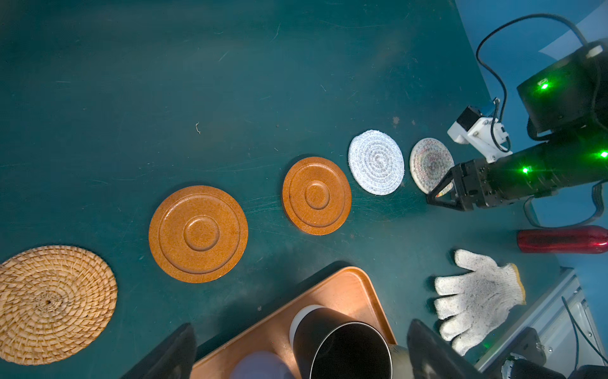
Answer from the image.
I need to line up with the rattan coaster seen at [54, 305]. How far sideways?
24.3 centimeters left, roughly.
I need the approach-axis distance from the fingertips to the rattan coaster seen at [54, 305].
I'd say 8.9 centimeters.
